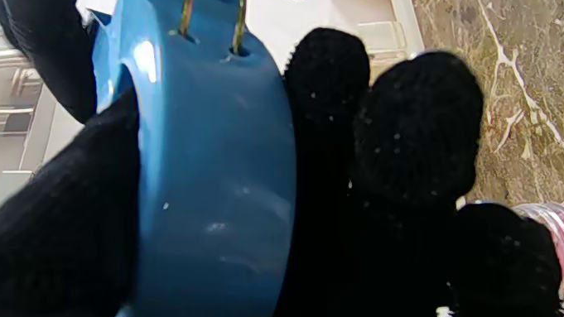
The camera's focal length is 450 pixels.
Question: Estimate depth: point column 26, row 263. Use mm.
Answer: Approximately 56 millimeters

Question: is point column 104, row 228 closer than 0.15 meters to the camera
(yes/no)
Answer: Yes

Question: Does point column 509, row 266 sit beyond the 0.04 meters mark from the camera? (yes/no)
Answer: Yes

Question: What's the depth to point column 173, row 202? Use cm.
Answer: Approximately 7.4 centimeters

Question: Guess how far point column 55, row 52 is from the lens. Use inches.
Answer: Approximately 5.3 inches

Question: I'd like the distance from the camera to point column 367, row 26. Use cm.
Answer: Approximately 81.3 centimeters

